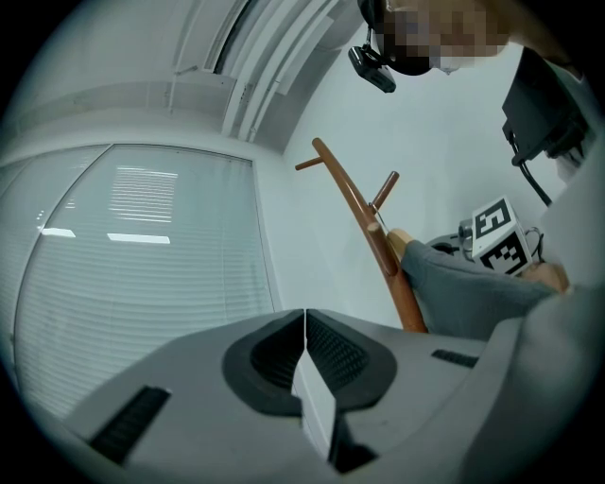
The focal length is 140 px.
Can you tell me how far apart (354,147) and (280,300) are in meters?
0.71

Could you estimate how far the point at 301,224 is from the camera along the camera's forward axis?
733 mm

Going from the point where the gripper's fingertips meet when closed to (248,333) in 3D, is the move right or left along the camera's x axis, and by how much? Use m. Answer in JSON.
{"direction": "left", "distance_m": 0.037}

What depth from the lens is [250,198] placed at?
690mm

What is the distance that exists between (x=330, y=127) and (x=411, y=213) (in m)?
0.66

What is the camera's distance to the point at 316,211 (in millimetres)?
731

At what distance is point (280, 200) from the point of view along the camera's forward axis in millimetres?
752

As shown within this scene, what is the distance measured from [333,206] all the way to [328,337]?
24.50 inches

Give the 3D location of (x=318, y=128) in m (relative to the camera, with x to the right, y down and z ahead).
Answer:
(0.089, -0.701, 0.762)

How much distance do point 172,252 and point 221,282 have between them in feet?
0.71

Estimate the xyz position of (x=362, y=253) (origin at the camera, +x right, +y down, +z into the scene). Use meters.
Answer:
(0.223, 0.055, 0.521)

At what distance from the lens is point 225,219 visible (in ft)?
1.89

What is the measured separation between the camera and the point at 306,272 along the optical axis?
60.1 centimetres

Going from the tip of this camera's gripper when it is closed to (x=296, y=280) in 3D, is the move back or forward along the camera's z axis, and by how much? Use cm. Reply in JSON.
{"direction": "forward", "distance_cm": 45.3}

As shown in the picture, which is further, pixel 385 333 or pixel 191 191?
pixel 191 191

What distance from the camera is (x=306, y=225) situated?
2.457 feet

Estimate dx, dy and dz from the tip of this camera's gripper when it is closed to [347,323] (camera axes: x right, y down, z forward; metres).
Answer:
(0.018, -0.002, -0.033)

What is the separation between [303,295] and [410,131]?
722 millimetres

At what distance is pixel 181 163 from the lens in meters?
0.58

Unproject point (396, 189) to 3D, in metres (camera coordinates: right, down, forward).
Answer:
(0.310, -0.168, 0.416)

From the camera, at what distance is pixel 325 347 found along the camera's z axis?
0.254 feet

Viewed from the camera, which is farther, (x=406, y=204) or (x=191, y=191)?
(x=191, y=191)

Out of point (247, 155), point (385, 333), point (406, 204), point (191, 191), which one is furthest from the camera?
point (247, 155)

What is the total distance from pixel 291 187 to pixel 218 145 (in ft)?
1.91

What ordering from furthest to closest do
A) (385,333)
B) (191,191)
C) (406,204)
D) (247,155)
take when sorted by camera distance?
(247,155) → (191,191) → (406,204) → (385,333)

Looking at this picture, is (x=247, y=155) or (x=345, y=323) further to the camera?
(x=247, y=155)

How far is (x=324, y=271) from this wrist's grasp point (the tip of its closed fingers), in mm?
545
